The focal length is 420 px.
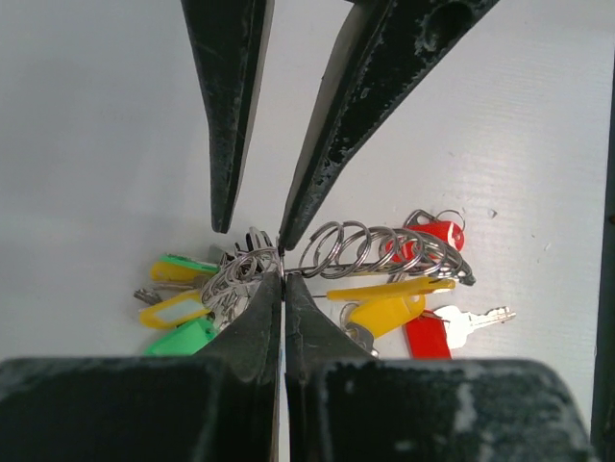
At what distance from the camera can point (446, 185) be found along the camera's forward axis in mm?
269

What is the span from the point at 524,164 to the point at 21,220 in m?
0.33

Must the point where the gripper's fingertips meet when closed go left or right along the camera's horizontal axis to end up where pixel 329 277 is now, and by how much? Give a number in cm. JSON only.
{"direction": "right", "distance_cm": 2.1}

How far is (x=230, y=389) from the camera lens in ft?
0.12

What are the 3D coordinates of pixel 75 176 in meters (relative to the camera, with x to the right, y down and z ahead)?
(-0.151, -0.035, 0.262)

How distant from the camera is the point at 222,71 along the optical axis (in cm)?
8.9

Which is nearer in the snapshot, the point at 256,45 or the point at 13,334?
the point at 256,45

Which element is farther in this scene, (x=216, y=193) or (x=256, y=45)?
(x=216, y=193)

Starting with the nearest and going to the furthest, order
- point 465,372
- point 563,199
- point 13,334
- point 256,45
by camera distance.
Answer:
point 465,372 → point 256,45 → point 13,334 → point 563,199

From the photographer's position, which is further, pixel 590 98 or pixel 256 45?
pixel 590 98

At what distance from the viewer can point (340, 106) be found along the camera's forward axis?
92mm

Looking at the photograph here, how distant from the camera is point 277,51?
27.7 centimetres

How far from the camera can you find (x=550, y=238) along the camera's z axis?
0.875 feet

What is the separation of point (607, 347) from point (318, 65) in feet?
0.86

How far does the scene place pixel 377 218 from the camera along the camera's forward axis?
26.4 centimetres

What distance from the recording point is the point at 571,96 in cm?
28.0

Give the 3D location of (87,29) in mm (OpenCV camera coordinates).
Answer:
(-150, -138, 276)

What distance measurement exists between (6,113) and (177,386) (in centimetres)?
31.5

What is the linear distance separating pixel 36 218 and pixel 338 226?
0.19 metres

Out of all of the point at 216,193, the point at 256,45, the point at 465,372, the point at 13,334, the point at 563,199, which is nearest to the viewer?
the point at 465,372

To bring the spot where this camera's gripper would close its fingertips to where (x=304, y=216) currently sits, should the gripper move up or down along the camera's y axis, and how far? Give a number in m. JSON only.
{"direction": "up", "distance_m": 0.023}

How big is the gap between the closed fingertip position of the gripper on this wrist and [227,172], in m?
0.05

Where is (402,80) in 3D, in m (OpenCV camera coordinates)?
(0.019, -0.031, 0.085)

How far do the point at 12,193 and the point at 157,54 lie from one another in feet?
0.43

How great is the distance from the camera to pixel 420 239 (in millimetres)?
245

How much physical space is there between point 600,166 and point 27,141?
1.229 feet

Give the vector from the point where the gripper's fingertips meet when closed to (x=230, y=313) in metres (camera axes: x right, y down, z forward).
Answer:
(-0.036, 0.029, 0.088)
